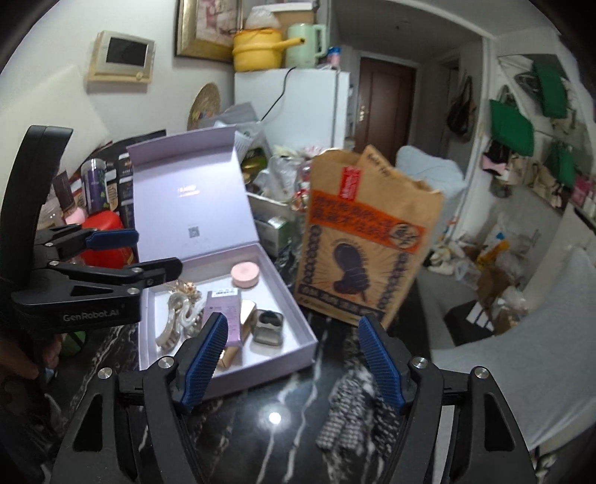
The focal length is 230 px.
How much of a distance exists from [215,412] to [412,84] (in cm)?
413.5

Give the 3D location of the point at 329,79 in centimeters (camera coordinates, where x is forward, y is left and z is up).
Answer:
(74.5, -14.8, 72.5)

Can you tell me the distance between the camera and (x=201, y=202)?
1.288 feet

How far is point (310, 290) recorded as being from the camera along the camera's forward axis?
34.5 cm

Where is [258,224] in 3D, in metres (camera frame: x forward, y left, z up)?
(0.451, 0.069, 0.059)

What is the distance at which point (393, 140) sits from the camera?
3.18m

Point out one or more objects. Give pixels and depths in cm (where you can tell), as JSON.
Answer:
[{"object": "pearly wavy hair clip", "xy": [177, 322], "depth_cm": 29.9}, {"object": "black-and-white dotted cloth", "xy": [350, 413], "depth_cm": 20.9}, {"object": "brown paper bag", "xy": [367, 238], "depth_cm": 26.0}, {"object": "open lilac gift box", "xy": [287, 353], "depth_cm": 24.6}, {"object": "purple carton", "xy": [221, 311]}, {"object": "pink round jar", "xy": [244, 274], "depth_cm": 39.4}]

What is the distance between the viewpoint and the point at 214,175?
411mm

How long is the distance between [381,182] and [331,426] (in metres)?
0.27

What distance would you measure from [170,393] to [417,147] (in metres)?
3.74

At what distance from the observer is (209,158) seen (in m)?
0.41

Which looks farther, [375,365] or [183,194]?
[183,194]

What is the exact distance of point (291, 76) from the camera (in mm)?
754

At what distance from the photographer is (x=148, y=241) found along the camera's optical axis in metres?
0.35

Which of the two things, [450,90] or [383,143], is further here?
[383,143]

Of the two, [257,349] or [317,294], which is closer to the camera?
[257,349]

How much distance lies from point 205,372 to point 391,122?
3984 mm

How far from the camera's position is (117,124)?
0.41 meters
